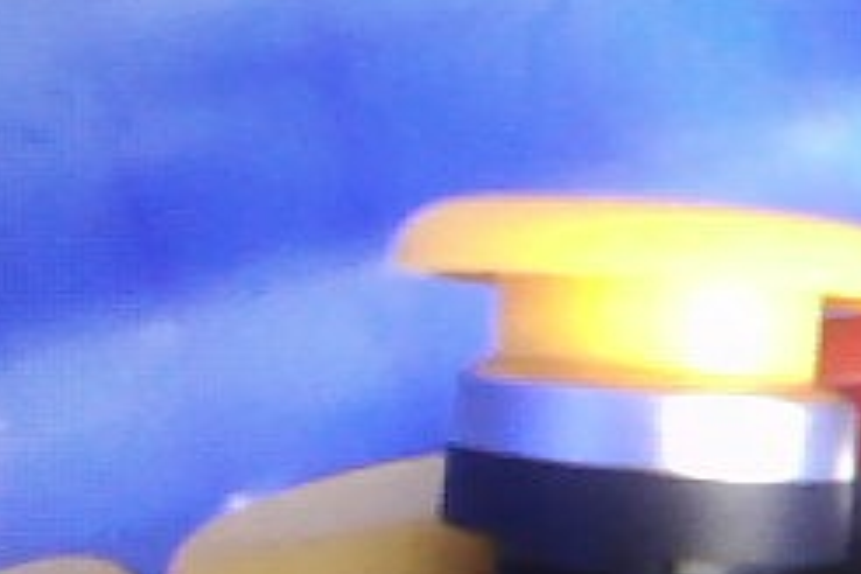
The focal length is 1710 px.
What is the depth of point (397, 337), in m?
0.167
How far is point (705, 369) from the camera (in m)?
0.113
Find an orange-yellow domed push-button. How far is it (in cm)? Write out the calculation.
Location: (645, 295)
Edges: (657, 385), (669, 204)
Size in the image = √((669 - 657)² + (385 - 204)²) = 181 px
Actual size ≈ 1.2 cm
Distance = focal length × actual size / size in the image = 1710 × 1.2 / 181 = 11.3 cm
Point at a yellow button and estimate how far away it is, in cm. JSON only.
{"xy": [344, 561], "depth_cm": 13.9}
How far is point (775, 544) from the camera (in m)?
0.110
